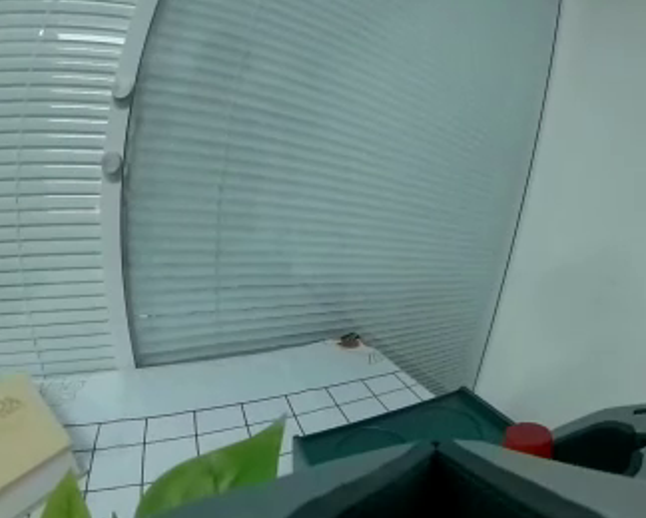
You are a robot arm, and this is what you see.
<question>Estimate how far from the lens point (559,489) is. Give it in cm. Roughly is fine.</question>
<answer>Relative to the camera, point (559,489) sits at a depth of 4 cm.</answer>
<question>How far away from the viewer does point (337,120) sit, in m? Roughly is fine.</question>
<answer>The depth of point (337,120) is 0.57 m.</answer>
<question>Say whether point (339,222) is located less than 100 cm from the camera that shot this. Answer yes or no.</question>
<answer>yes</answer>
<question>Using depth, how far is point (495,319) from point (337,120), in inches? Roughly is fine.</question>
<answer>The distance of point (495,319) from point (337,120) is about 32 in.</answer>
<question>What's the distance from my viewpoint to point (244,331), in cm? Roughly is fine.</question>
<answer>The range from the camera to point (244,331) is 58 cm.</answer>
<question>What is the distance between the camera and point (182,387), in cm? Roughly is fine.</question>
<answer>Along the camera's viewing axis, point (182,387) is 45 cm out.</answer>
